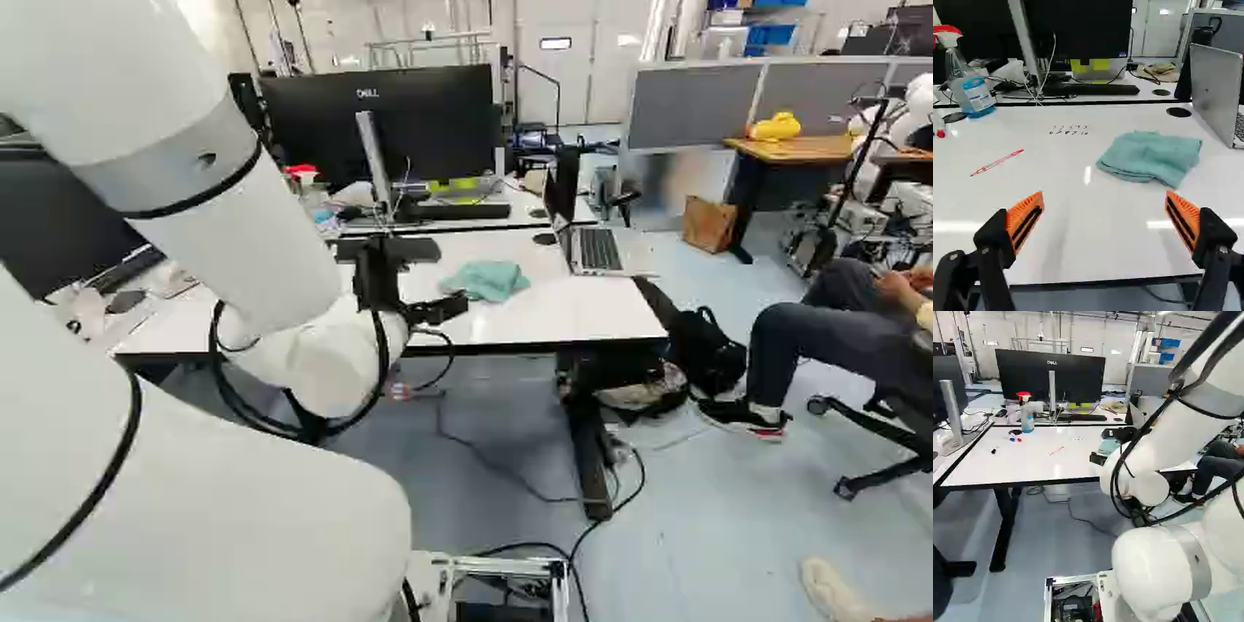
what depth is the thin red scrawl at (997, 163) at
I need it in cm.
=> 37.1 cm
Tell me if the surface at (1037, 235) is farther away than the green towel at (1151, 156). Reply YES or NO.
=> NO
Of the thin silvery laptop at (1216, 85) and the worktop at (1070, 214), which lies nearer to the camera?
=> the worktop
distance camera the surface at (958, 52)
I need it in cm.
=> 47.0 cm
How far from the camera would you say the surface at (968, 294) is? I need it in cm.
=> 10.5 cm
